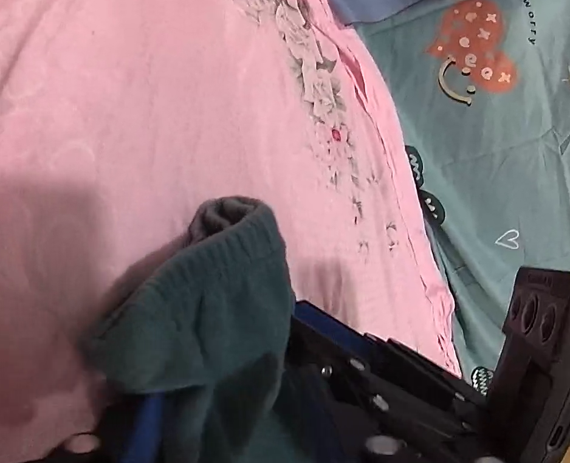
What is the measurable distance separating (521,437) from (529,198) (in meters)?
0.57

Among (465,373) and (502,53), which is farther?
(465,373)

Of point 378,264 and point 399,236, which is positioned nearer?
point 378,264

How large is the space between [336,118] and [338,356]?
0.29 meters

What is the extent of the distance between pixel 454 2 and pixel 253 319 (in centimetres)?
58.2

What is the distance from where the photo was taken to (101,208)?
119mm

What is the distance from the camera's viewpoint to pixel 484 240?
0.62 meters

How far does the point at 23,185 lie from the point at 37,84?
40 mm

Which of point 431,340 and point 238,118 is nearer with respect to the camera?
point 238,118

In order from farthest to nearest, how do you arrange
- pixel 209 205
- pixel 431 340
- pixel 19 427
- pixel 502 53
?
1. pixel 431 340
2. pixel 502 53
3. pixel 209 205
4. pixel 19 427

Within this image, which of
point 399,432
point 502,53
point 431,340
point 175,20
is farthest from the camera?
point 431,340

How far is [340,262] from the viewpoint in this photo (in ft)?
0.98

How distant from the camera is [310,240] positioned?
0.848 feet

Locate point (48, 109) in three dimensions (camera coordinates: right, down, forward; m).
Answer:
(-0.079, -0.045, 0.106)

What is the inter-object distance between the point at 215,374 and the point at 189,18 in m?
0.20

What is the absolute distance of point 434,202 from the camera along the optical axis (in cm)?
59.1

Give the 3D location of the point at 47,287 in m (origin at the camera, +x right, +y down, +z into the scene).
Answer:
(-0.069, 0.015, 0.093)

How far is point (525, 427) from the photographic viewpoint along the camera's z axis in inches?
4.45

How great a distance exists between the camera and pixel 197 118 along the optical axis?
0.18m

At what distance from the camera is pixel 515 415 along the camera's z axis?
0.411ft

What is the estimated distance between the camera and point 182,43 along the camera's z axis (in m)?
0.19

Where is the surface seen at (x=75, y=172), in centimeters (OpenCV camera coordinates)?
(-7.0, -2.2, 11.2)

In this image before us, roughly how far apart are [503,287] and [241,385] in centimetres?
67.5
